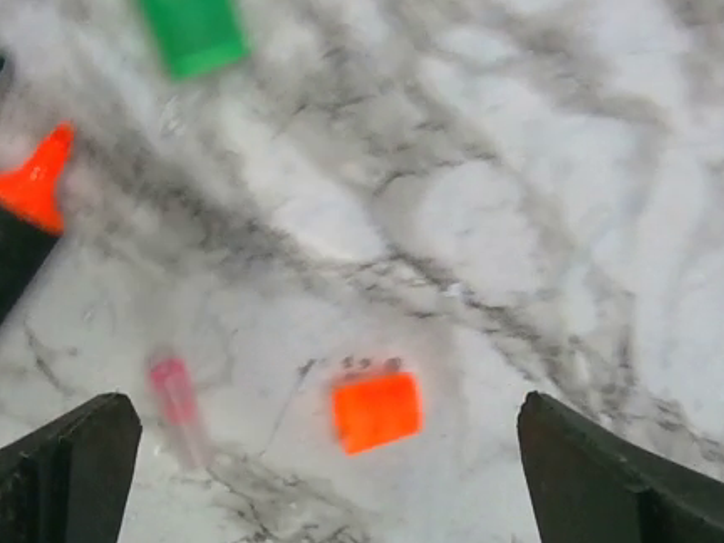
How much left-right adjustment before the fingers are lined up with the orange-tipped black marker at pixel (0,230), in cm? 9.1 cm left.
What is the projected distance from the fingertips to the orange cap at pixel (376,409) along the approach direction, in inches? 2.2 in.
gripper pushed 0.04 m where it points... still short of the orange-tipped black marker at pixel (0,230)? Yep.
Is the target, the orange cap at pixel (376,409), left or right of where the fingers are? Right.
